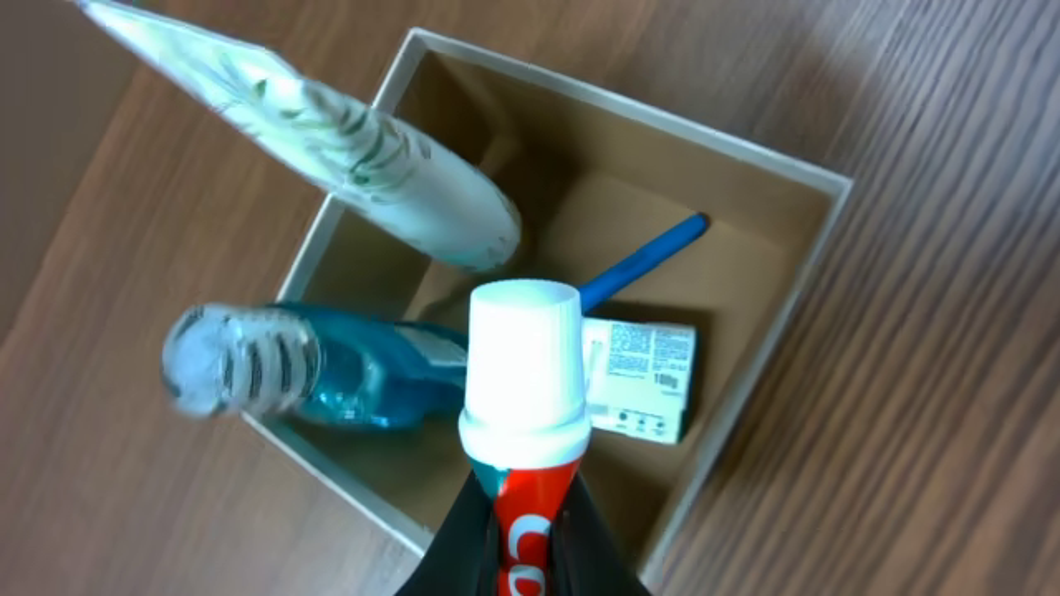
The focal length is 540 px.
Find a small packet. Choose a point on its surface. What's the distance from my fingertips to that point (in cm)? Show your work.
Where the fingertips would meet: at (525, 489), depth ≈ 9.5 cm
Small packet: at (643, 378), depth ≈ 25.5 cm
Forward = object depth − fingertip depth = 25.5 − 9.5 = 16.0 cm
Right of the fingertips ≈ 5.4 cm
Down from the fingertips ≈ 0.4 cm
Distance = √(forward² + right² + down²) = √(16.0² + 5.4² + 0.4²) = 16.9 cm
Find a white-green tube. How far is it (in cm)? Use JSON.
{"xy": [381, 158], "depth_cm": 15.1}
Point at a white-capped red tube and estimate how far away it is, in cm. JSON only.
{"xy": [525, 373], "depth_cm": 7.4}
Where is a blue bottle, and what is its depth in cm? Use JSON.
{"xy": [332, 373], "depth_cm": 18.0}
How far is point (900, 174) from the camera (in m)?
0.26
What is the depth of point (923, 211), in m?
0.25
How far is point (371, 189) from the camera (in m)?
0.17
